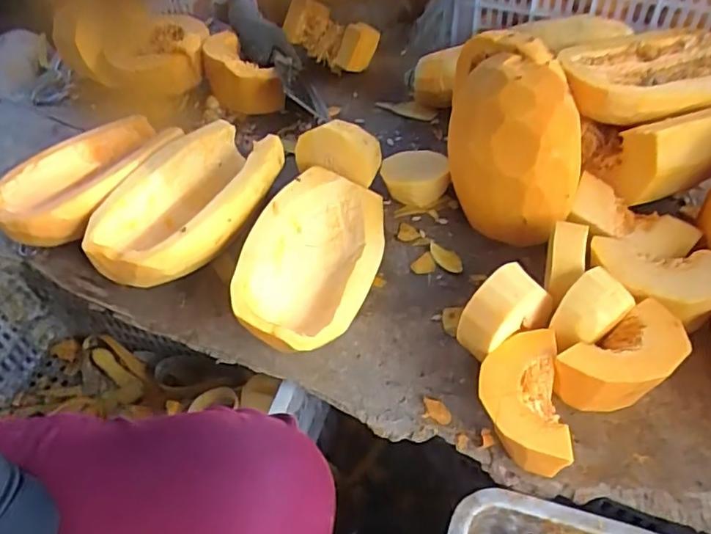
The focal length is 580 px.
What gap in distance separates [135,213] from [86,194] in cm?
6.6

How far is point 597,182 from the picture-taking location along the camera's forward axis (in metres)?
0.657

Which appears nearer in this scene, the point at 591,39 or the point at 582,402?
the point at 582,402

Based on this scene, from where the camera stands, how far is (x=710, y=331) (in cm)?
57.9

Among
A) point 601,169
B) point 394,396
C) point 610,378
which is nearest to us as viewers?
point 610,378

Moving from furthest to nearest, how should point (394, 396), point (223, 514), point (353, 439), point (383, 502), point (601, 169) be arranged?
point (353, 439) > point (383, 502) > point (601, 169) > point (394, 396) > point (223, 514)

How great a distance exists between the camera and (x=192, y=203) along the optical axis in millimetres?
755

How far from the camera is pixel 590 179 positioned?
661 millimetres

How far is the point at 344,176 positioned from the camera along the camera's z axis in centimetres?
71.3

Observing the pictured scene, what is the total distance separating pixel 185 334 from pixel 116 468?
286mm

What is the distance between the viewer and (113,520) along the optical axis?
352mm

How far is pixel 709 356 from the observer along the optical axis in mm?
582

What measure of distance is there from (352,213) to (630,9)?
0.466 metres

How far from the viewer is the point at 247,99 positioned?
84.5 cm

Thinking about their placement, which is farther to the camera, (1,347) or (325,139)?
(1,347)

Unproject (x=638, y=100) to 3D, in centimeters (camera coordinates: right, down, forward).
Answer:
(28.6, -16.8, 58.7)

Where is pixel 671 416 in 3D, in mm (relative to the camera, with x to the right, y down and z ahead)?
(293, 139, 540)

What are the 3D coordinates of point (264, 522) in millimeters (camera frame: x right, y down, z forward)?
(-56, 157, 357)

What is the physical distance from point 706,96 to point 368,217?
15.07 inches

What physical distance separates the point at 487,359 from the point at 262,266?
257 mm

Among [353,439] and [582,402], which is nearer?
[582,402]

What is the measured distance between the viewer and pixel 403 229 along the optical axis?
2.333ft

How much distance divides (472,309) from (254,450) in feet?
0.841
